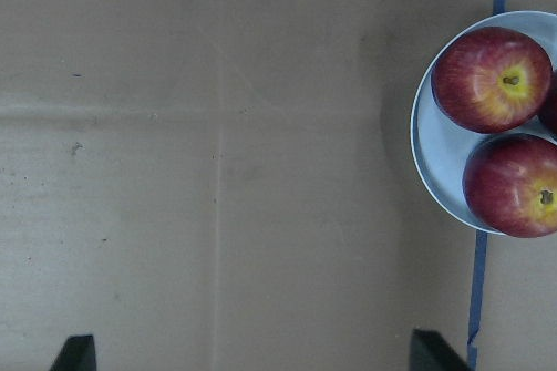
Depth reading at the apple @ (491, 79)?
~360 millimeters
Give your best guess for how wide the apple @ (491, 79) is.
~78 millimeters
